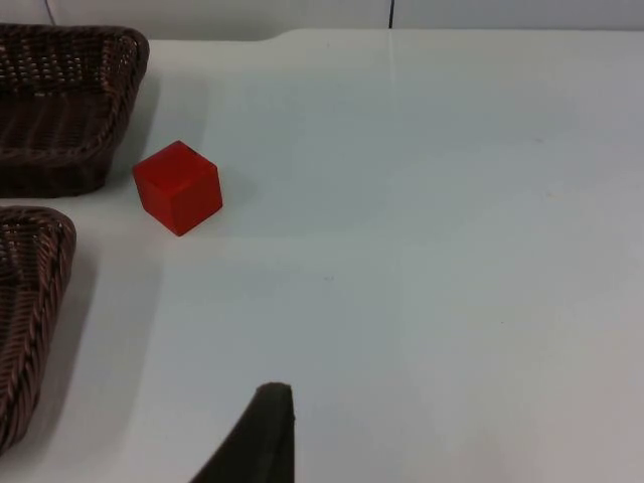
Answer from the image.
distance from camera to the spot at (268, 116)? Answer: 62.0 centimetres
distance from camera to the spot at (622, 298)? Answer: 47.5 centimetres
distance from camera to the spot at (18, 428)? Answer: 35.6 centimetres
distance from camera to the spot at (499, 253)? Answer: 50.5 centimetres
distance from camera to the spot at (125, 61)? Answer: 58.0 centimetres
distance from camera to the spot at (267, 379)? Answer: 42.8 centimetres
